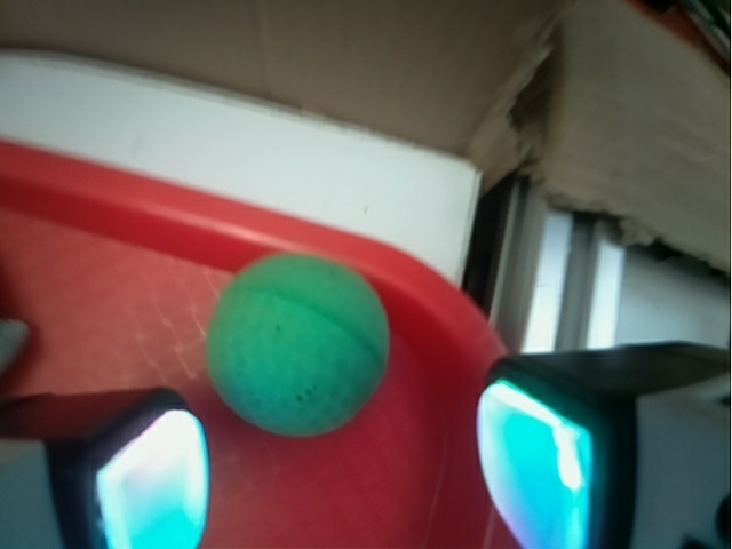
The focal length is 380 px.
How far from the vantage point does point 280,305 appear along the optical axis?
6.9cm

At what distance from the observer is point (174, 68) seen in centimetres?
12.1

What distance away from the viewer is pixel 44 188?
95 mm

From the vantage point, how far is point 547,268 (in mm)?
105

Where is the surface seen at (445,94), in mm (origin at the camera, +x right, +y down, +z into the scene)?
(28, -54, 107)

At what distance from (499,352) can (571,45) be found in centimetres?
10.7

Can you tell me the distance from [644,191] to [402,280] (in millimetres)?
82

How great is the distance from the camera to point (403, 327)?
4.05 inches

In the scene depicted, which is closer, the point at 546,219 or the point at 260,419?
the point at 260,419

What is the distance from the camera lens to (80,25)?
0.360 feet

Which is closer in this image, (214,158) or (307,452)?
(307,452)

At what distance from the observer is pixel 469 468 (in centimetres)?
9.2

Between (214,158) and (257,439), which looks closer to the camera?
(257,439)

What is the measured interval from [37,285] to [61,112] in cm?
6.2

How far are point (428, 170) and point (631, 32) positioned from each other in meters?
0.10

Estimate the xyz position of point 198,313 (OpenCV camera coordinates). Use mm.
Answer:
(-41, 9, 104)

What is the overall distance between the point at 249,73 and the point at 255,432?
0.11 meters

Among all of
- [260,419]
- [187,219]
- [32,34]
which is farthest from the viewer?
[32,34]

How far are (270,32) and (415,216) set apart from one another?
6.9 cm

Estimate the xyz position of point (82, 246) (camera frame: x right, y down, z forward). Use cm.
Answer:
(-7.7, -1.0, 10.5)

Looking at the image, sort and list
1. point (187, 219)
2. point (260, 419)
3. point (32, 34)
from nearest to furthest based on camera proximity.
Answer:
point (260, 419), point (187, 219), point (32, 34)

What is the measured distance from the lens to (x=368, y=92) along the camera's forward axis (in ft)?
0.37

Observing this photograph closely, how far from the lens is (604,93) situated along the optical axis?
0.12 meters
